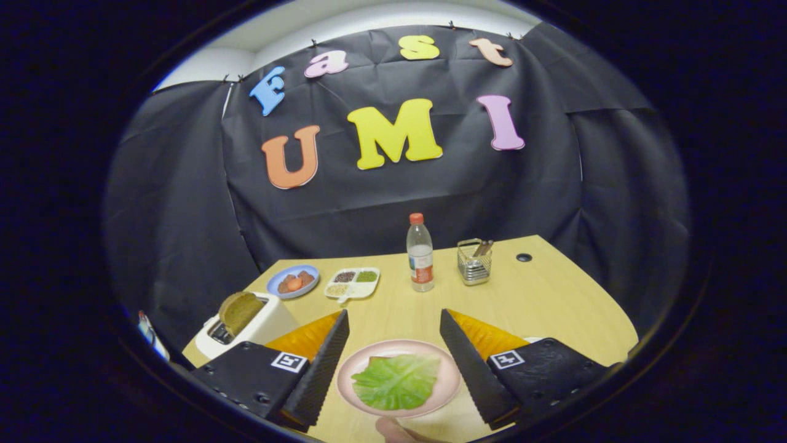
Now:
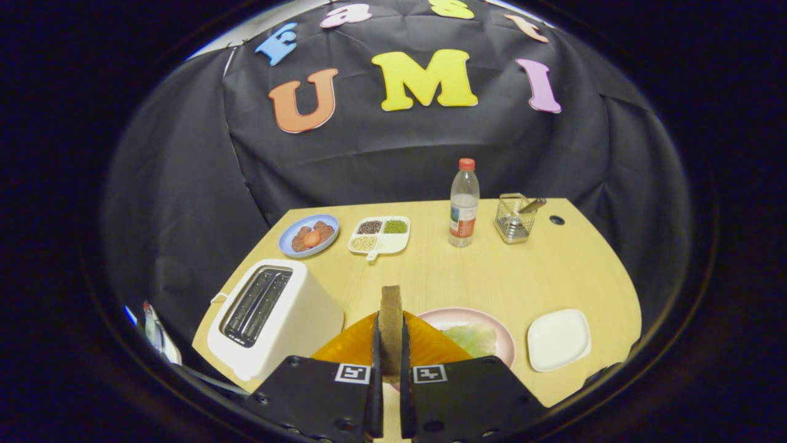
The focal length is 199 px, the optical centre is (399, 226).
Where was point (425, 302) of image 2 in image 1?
[383, 336]
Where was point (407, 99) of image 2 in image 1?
[379, 157]
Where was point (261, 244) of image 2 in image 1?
[251, 286]
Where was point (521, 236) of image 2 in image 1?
[481, 277]
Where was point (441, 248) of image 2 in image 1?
[404, 293]
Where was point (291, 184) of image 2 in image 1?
[281, 237]
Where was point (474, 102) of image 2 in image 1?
[439, 153]
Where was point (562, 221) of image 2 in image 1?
[529, 258]
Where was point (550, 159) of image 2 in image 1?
[520, 198]
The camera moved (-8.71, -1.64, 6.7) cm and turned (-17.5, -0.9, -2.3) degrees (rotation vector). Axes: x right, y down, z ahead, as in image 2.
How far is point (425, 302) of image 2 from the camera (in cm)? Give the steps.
In image 1: (383, 336)
Lens distortion: too large to triangulate
Estimated depth ≈ 35.7 cm
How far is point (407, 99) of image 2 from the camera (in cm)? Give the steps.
In image 1: (379, 157)
Lens distortion: too large to triangulate
Estimated depth ≈ 58.9 cm
